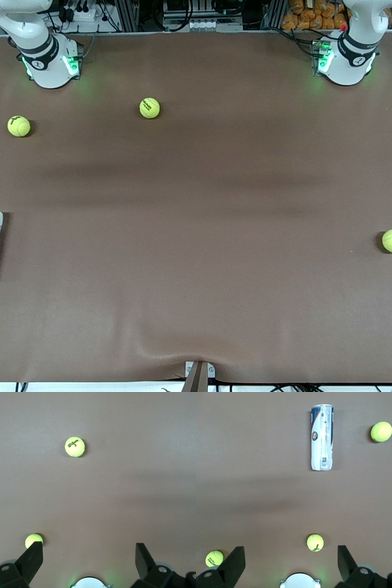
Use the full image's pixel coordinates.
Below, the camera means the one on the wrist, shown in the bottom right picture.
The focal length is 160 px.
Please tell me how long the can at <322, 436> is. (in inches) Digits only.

8.4

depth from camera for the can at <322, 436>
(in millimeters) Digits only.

525

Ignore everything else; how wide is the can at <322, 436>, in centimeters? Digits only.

7.4

